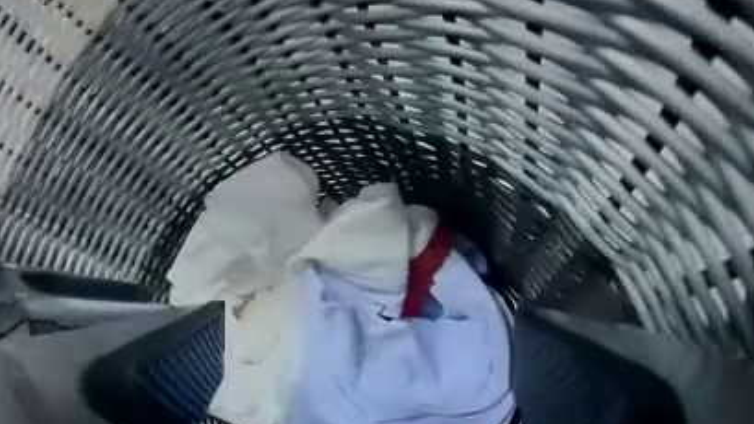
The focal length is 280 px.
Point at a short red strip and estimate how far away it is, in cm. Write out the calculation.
Pixel: (426, 266)
Edge pixels: (402, 311), (445, 226)
Size in pixels = √((445 - 402)² + (311 - 226)²) = 95 px
True size ≈ 6.3 cm
Depth = focal length × true size / size in pixels = 280 × 6.3 / 95 = 18.6 cm
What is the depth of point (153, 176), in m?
0.204
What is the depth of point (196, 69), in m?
0.169
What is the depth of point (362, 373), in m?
0.165
